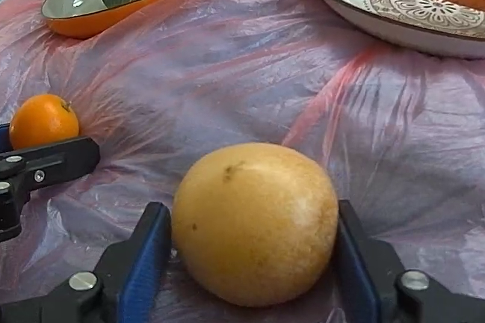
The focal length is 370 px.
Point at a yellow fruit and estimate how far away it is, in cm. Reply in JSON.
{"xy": [257, 210], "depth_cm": 9.0}
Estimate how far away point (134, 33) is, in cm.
20.7
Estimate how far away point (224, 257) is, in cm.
9.0
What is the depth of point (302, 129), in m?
0.142
